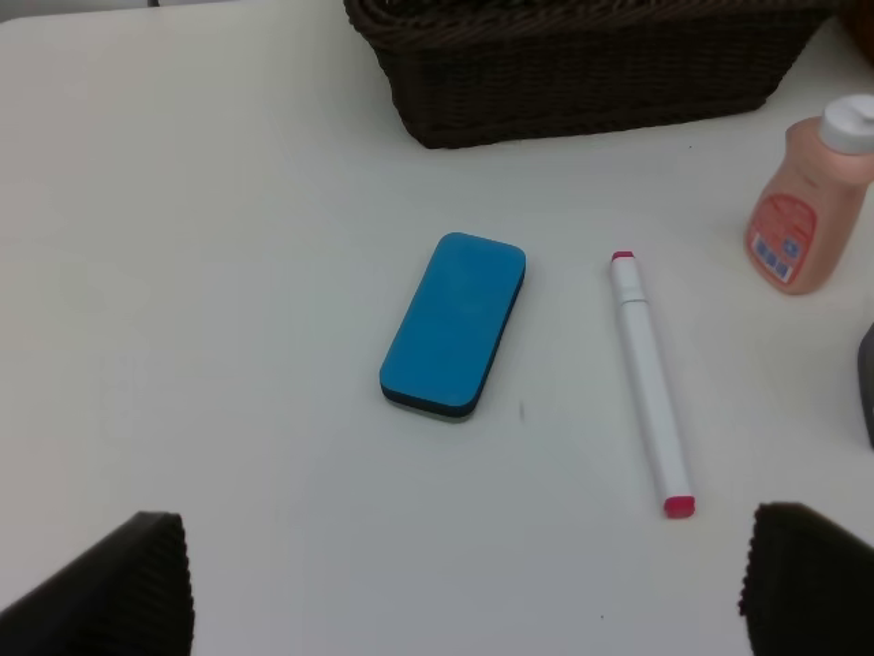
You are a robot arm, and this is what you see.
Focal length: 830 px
the pink-tipped marker at (652, 381) - width = 16 millimeters.
the dark brown basket at (574, 75) vs the small pink bottle at (809, 201) farther = The dark brown basket.
estimated depth of the blue eraser at (454, 324) = 415 millimeters.
distance between the blue eraser at (454, 324) and the pink-tipped marker at (652, 381) = 101 millimeters.
